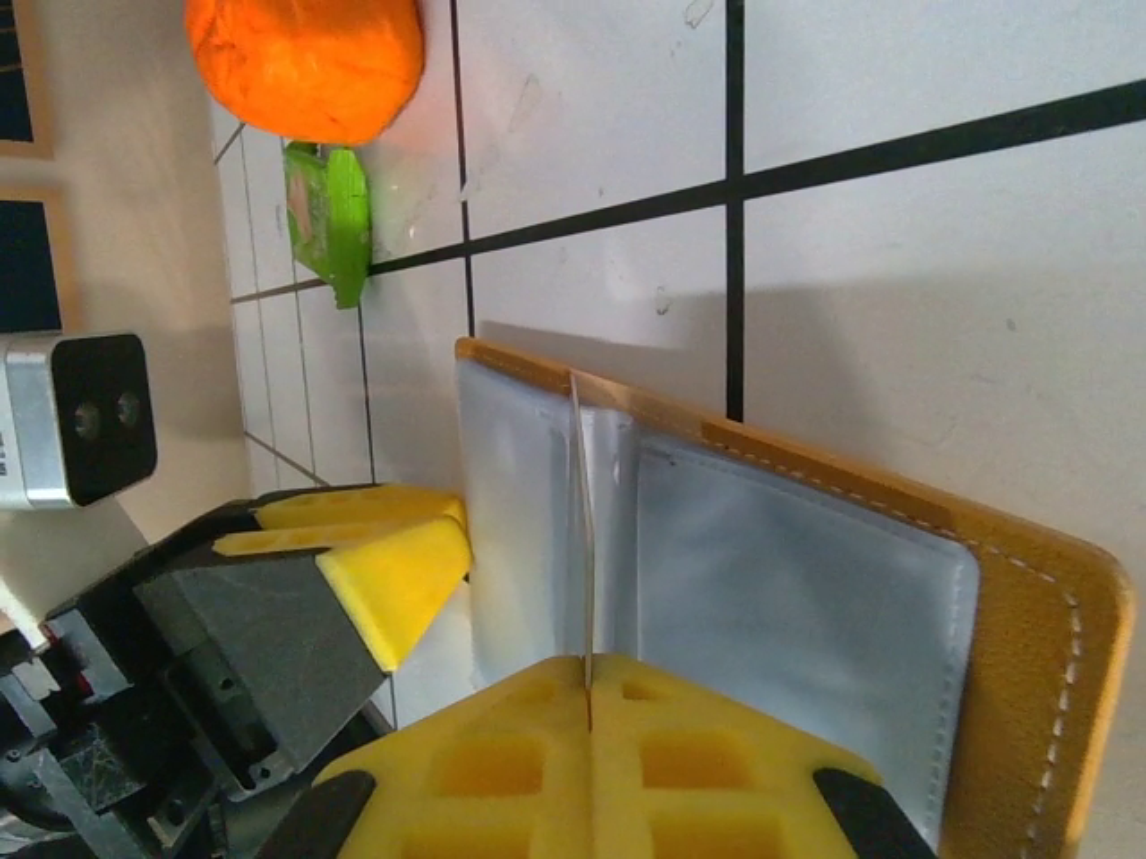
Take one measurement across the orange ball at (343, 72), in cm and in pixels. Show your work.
True size ≈ 6.4 cm
Edge pixels: (201, 72), (421, 72)
Size in the image = 421 - 201 = 220 px
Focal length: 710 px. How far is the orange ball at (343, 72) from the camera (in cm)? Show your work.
Depth = focal length · true size / size in the image = 710 · 6.4 / 220 = 20.7 cm
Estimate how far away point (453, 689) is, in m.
0.249
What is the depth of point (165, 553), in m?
0.190
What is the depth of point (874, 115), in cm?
9.3
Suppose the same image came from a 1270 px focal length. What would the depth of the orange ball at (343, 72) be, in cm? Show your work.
Depth = focal length · true size / size in the image = 1270 · 6.4 / 220 = 36.9 cm
